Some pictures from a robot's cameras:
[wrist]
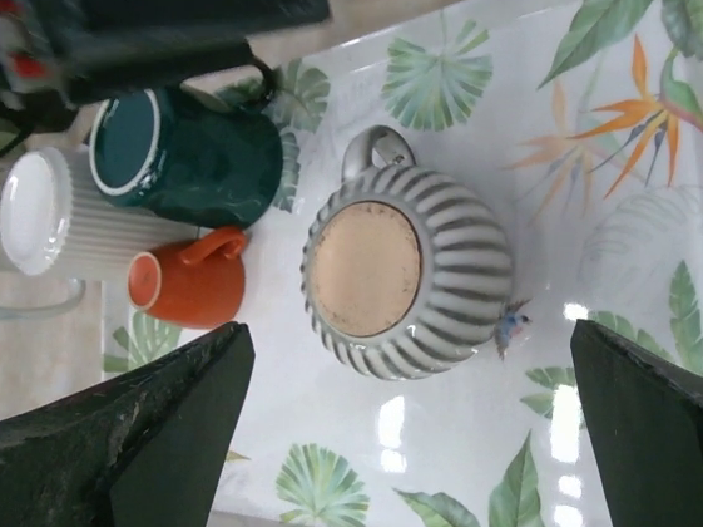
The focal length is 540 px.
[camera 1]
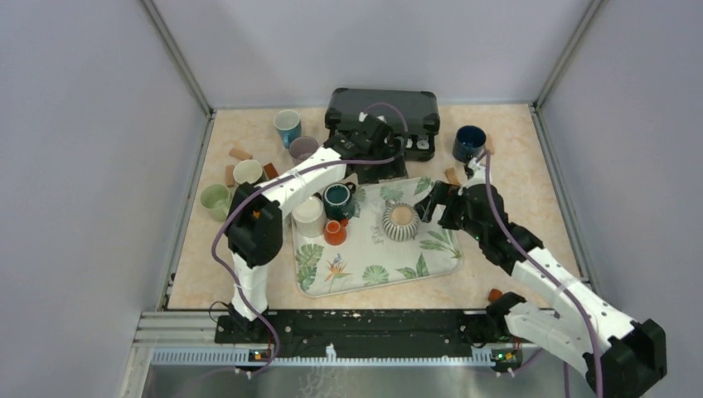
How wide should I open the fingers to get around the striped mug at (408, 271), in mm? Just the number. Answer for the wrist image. 94
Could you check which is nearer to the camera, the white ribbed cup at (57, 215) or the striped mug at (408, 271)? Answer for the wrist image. striped mug
